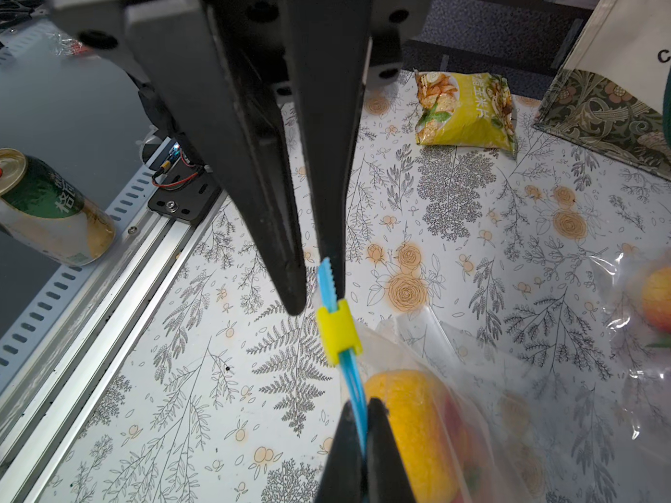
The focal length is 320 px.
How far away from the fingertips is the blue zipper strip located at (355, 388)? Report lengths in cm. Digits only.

1.5

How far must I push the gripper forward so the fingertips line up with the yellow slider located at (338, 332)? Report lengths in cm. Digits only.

0.6

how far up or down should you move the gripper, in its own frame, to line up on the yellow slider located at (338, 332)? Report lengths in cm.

2.5 up

